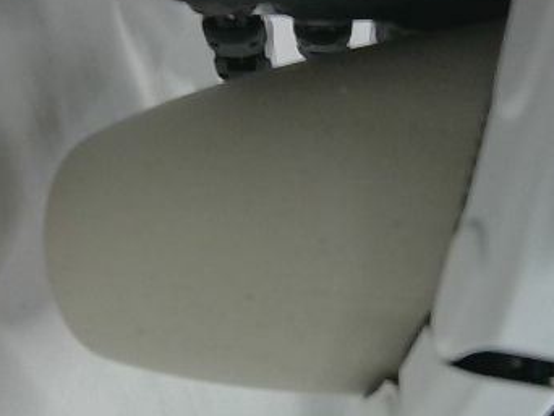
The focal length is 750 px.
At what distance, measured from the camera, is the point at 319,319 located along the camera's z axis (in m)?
0.112

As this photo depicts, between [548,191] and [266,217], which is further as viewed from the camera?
[266,217]

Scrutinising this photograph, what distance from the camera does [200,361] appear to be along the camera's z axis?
0.132 m

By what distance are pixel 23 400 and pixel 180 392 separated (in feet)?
0.341

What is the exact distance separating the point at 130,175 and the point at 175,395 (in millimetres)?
176

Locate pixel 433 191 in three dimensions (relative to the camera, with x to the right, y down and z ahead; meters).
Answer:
(0.021, -0.002, 0.101)

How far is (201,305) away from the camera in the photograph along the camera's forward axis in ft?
0.404

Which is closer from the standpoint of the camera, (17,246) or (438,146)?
(438,146)

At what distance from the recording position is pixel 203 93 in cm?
13.1

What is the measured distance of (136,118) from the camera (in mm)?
139

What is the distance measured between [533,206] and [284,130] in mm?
48

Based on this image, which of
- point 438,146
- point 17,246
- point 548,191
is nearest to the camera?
point 548,191

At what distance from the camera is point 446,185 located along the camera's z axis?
10.0 cm

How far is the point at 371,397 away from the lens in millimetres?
113

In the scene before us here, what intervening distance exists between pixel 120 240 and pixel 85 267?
0.012 meters

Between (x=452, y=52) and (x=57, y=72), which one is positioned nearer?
(x=452, y=52)

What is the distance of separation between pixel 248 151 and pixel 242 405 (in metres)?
0.275

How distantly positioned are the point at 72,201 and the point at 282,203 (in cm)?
4.7

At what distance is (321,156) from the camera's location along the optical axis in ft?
0.360

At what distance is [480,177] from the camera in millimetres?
82

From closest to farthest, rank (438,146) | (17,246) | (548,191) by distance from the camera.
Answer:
(548,191)
(438,146)
(17,246)

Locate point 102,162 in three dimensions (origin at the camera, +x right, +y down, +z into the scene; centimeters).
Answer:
(-3.1, -0.8, 13.7)

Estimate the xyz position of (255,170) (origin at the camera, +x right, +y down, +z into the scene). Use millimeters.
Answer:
(-3, -6, 115)
